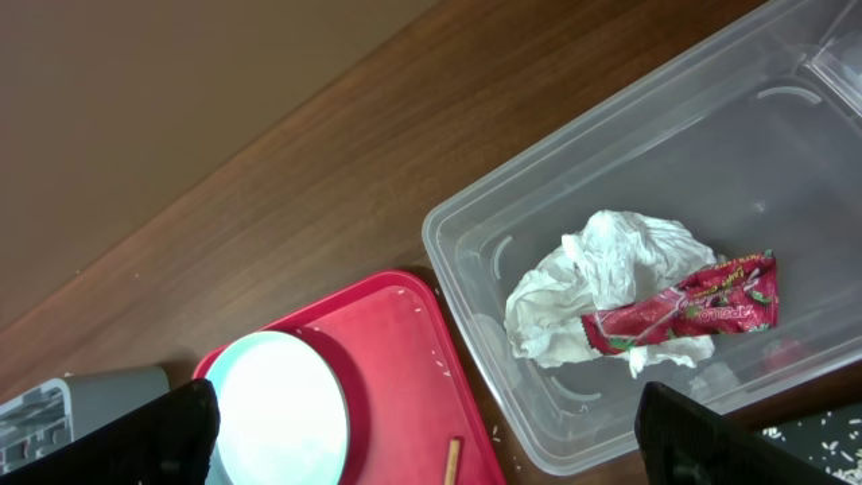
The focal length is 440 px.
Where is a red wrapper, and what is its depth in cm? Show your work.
Location: (722, 302)
Edges: (586, 335), (776, 288)
Apparent span = √((776 - 586)² + (335 - 288)²) = 196 px
Actual span ≈ 13.3 cm
Distance from the camera = focal length × actual span / apparent span = 440 × 13.3 / 196 = 29.9 cm
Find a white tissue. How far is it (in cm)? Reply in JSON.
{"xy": [633, 253], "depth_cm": 31.8}
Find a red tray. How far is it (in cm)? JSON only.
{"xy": [372, 328], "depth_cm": 41.7}
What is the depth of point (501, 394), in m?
0.273
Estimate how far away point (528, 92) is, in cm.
40.9
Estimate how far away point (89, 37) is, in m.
0.338
